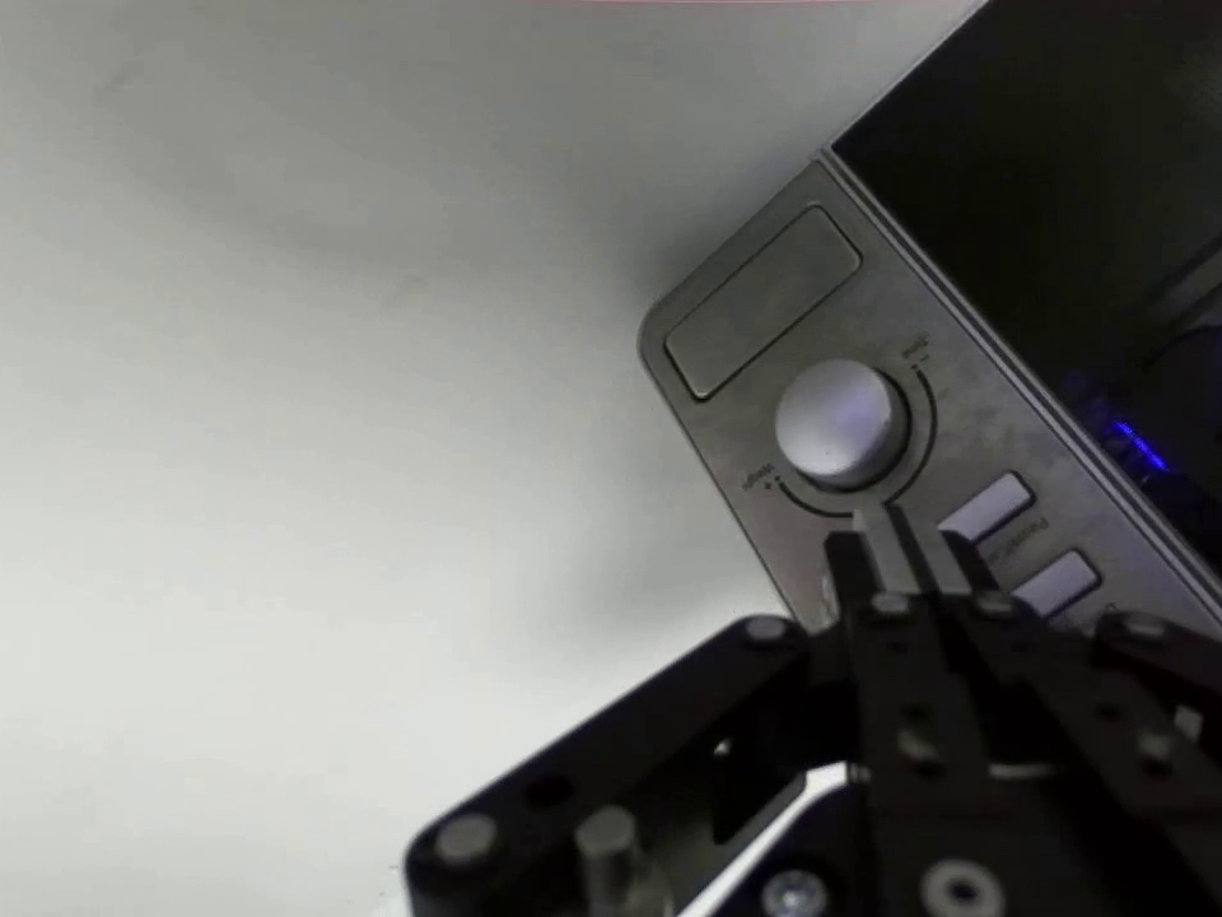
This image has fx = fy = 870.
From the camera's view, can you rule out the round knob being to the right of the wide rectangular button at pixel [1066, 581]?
yes
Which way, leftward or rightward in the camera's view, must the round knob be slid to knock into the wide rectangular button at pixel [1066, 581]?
rightward
